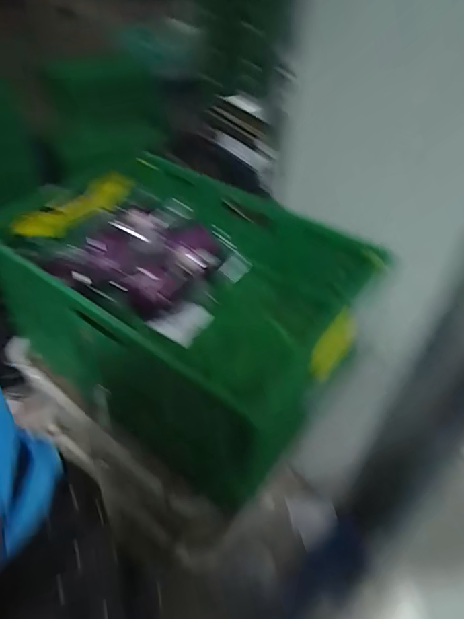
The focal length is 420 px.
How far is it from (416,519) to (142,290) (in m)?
0.563

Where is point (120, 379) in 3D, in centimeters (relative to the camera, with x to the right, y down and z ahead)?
(-19.3, 12.1, 72.2)

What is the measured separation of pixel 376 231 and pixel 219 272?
0.448m

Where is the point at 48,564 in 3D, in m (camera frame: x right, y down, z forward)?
(-0.115, 0.159, 0.262)

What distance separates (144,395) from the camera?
2.374ft

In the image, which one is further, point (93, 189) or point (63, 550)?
point (93, 189)

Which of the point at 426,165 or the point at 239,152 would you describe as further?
the point at 239,152

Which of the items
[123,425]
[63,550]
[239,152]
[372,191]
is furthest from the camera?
[239,152]

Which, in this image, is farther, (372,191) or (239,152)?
(239,152)

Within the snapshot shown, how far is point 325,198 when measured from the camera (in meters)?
1.035

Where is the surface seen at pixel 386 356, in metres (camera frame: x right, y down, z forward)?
(0.315, 0.096, 0.857)

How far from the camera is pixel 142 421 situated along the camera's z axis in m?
0.749

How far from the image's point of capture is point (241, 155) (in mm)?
1366

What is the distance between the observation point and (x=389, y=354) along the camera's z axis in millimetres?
857

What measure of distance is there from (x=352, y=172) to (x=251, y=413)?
62.5 cm

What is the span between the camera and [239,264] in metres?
0.912

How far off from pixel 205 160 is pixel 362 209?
59.1cm

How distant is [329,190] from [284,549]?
3.482 feet

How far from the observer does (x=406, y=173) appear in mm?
973

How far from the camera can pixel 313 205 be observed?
1043 mm

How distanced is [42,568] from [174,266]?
0.613m

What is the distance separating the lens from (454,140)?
89.4 centimetres

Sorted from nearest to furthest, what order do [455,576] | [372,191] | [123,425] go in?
[455,576], [123,425], [372,191]
